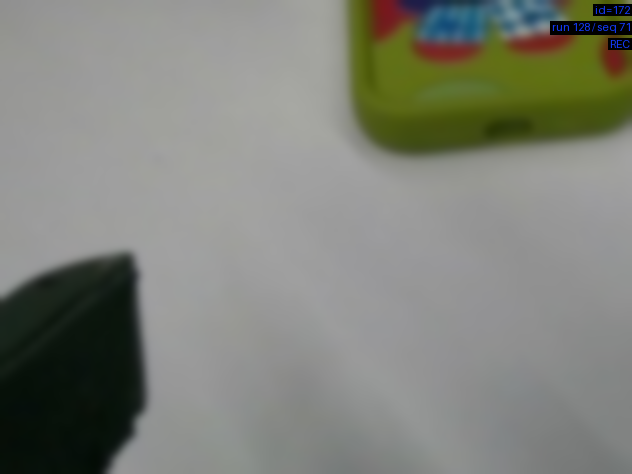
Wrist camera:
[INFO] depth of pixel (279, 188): 17.4 centimetres
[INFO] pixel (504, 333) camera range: 14.1 centimetres
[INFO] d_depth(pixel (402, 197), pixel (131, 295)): 7.7 centimetres
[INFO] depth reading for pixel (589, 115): 16.0 centimetres
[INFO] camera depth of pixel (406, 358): 14.3 centimetres
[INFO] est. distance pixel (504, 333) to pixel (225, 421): 6.0 centimetres
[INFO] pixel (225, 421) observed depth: 14.4 centimetres
